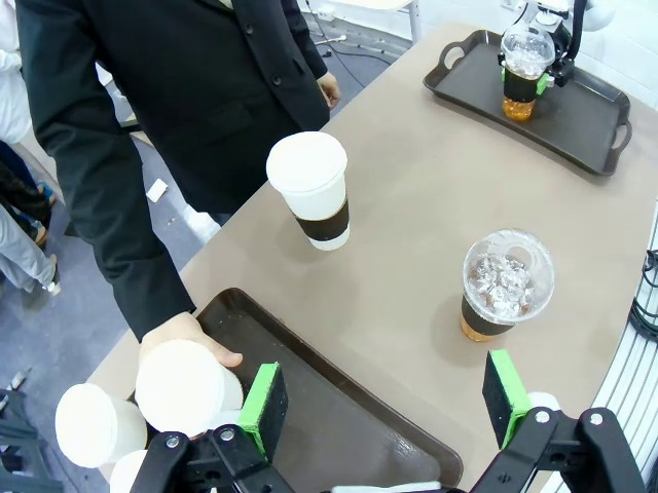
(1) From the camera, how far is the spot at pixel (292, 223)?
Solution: Estimated at 22.2 inches.
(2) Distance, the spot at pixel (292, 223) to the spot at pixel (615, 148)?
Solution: About 22.9 inches apart.
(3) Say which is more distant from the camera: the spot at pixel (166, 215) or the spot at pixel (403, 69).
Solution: Looks like the spot at pixel (166, 215).
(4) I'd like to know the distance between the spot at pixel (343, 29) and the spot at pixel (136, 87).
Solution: About 102.2 inches.
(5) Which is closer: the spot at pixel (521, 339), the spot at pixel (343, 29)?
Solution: That's the spot at pixel (521, 339).
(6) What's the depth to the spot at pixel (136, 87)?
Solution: Close to 18.4 inches.
